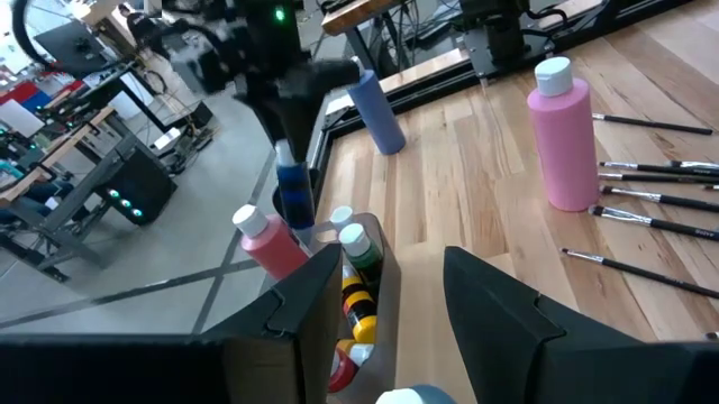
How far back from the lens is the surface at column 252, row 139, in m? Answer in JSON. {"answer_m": 3.415}
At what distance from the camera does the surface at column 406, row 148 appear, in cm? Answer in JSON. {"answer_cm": 61.6}
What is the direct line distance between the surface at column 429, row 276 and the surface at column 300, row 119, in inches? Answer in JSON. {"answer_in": 8.8}
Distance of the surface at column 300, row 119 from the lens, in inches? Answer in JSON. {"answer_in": 13.4}
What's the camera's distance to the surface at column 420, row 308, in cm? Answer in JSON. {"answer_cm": 39.1}
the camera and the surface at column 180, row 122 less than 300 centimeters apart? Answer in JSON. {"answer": false}
